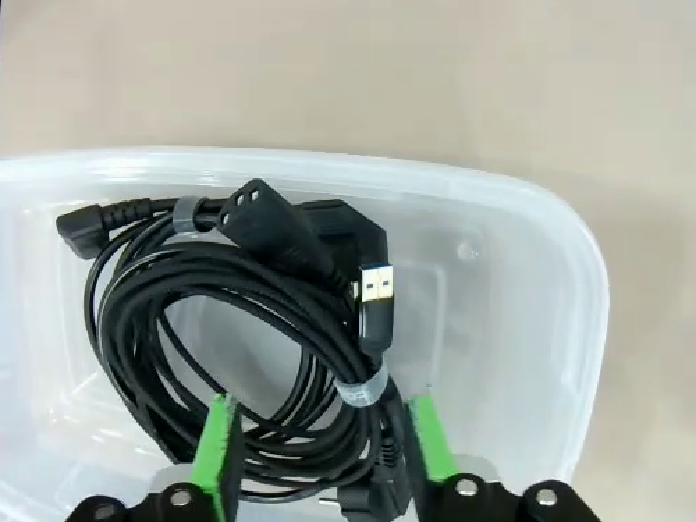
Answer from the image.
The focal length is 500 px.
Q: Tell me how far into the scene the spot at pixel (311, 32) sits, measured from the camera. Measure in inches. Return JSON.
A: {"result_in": 9.8}
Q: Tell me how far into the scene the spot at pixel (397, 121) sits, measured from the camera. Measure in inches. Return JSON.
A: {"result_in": 9.9}
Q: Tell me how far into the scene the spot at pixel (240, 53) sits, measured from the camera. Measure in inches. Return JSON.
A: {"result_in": 10.1}
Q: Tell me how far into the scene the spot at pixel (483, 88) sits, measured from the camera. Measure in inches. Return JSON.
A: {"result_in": 9.5}
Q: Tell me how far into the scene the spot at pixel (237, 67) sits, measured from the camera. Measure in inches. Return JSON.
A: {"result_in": 10.2}
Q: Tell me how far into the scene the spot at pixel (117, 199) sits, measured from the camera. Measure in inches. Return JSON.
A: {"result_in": 10.6}
